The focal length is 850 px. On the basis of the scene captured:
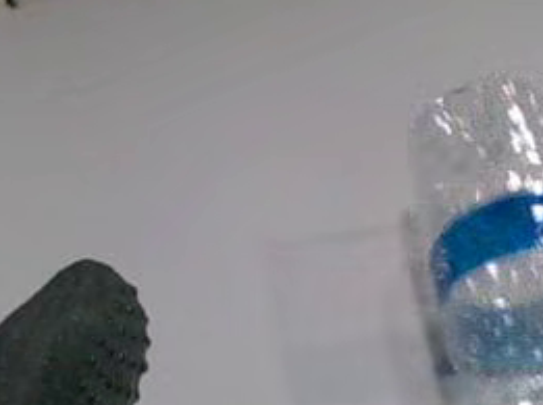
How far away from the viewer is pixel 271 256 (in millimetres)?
307

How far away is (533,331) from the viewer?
200mm

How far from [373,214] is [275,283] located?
0.170ft

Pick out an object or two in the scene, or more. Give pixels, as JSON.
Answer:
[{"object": "clear plastic bottle", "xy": [510, 287]}, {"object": "white table", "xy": [134, 136]}]

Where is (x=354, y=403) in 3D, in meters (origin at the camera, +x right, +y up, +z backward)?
(0.024, -0.058, -0.241)

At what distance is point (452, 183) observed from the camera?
0.240 metres

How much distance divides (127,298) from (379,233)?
0.221 meters

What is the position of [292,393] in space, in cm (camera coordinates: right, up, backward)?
(0.7, -5.7, -24.8)

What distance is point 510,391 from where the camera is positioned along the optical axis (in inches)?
7.80

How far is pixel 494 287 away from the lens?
206 mm

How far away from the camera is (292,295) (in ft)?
0.940

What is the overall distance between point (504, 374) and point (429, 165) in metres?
0.074

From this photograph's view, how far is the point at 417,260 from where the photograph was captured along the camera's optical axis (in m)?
0.293

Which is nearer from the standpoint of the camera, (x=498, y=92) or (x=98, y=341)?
(x=98, y=341)

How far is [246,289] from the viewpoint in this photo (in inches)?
11.49

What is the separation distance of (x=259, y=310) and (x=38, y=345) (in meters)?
0.204
